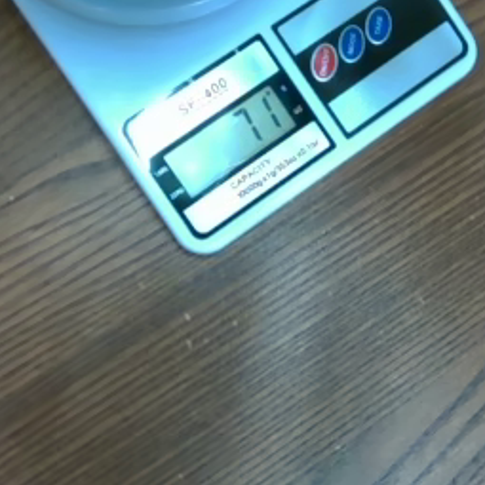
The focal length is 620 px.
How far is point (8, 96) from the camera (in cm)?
26.2
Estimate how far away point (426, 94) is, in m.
0.259
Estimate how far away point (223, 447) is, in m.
0.246
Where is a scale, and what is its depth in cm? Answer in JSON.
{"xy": [246, 77], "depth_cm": 24.9}
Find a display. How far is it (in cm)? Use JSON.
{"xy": [250, 128], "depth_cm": 24.8}
